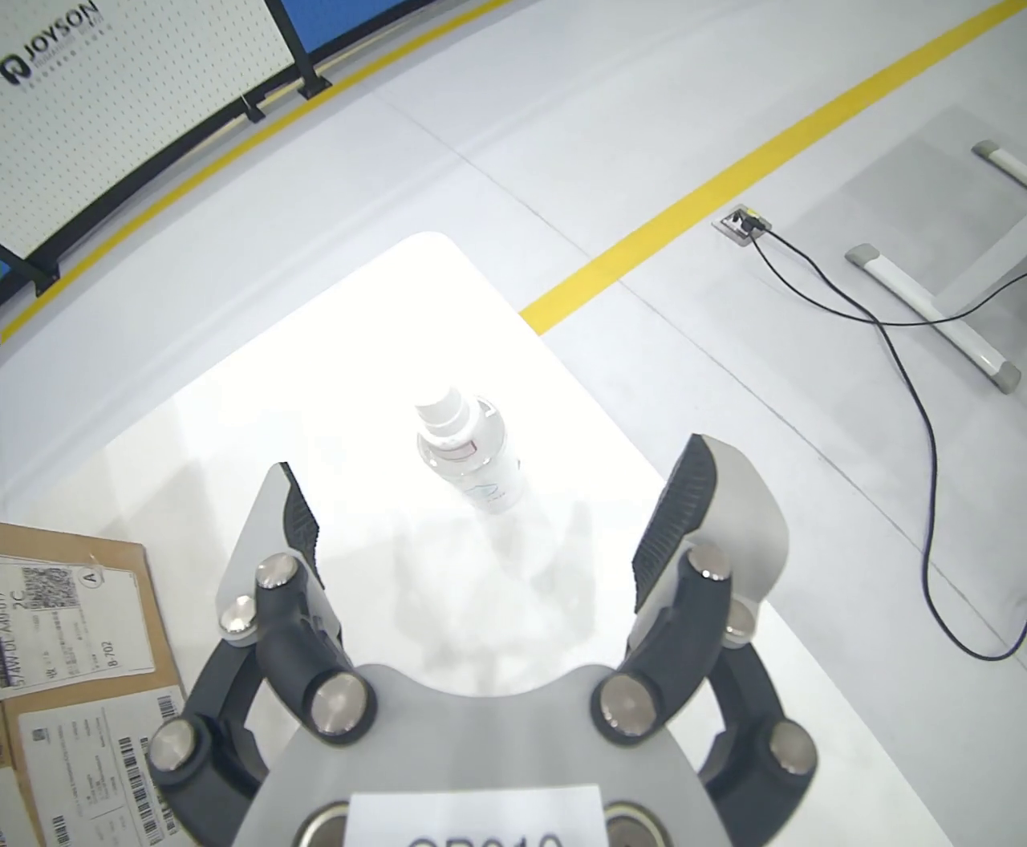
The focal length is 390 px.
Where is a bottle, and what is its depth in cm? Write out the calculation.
Position in the image: (468, 464)
Endpoints: (444, 479), (500, 412)
Span in pixels = sqrt((500 - 444)^2 + (479 - 412)^2) = 87 px
True span: about 4.1 cm
Depth = focal length * true span / span in pixels = 390 * 4.1 / 87 = 18.4 cm
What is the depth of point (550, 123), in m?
1.41
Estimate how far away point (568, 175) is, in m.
1.28
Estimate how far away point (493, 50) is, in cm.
166.7
